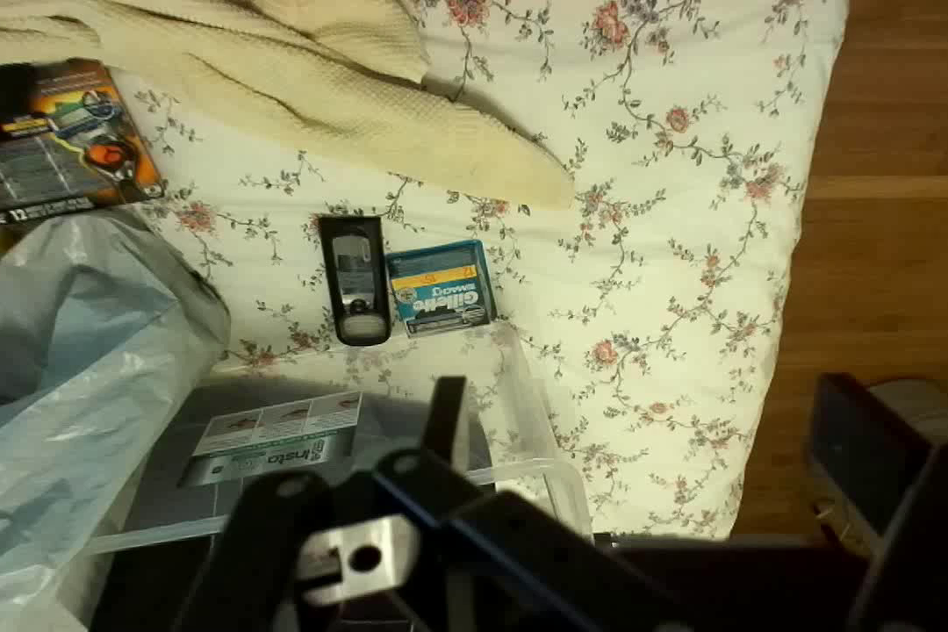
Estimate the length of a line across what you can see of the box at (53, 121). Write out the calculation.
Physical span ~ 12.6 cm
Edge pixels: (43, 65), (69, 211)
Span in the image = sqrt((69 - 43)**2 + (211 - 65)**2) = 148 px
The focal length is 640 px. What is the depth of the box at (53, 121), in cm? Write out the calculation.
Distance = focal length * physical span / span in the image = 640 * 12.6 / 148 = 54.5 cm
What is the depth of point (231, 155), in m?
0.59
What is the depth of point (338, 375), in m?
0.75
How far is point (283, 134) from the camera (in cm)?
57.4
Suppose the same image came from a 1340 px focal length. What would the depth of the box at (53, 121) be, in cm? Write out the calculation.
Distance = focal length * physical span / span in the image = 1340 * 12.6 / 148 = 114.1 cm
